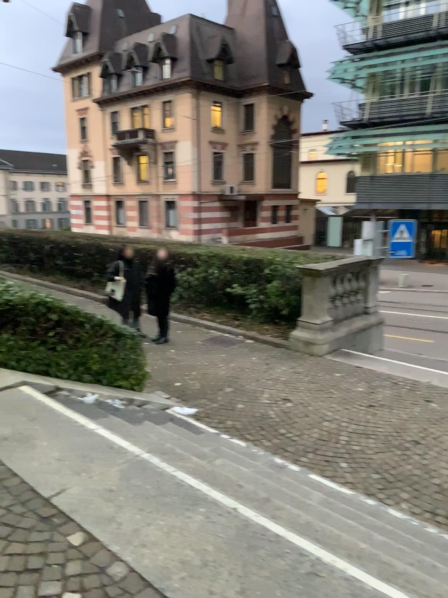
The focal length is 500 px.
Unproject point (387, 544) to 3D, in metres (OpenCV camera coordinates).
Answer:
(0.89, 1.36, 2.68)

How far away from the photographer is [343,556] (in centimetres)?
234

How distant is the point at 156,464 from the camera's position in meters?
2.98

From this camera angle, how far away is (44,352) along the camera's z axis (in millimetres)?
4992

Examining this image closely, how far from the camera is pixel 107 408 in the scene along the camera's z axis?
4.02 metres

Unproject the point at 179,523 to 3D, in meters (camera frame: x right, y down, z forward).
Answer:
(-0.22, 1.15, 2.48)

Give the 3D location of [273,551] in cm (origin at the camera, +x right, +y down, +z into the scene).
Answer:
(23, 120, 230)

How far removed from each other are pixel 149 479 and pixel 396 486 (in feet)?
8.16

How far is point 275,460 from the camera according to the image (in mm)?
4215

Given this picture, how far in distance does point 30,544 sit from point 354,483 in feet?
9.23

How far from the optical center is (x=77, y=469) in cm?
297

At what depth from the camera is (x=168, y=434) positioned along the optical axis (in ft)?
12.4

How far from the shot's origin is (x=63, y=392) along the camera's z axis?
427 cm

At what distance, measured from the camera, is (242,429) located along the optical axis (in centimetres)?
494
